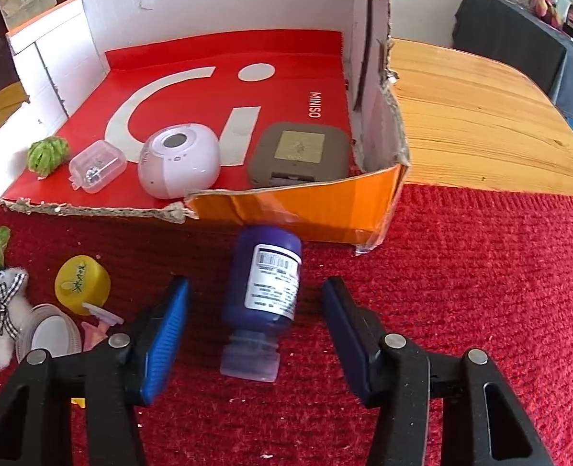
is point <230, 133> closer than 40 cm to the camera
yes

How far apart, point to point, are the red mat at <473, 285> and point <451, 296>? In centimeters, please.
about 1.6 cm

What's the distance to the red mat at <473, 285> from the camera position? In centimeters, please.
about 12.5 cm

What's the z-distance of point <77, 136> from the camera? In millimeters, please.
about 187 mm

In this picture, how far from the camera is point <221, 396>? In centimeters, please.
about 9.9 cm

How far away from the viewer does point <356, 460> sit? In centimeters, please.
about 8.5 cm

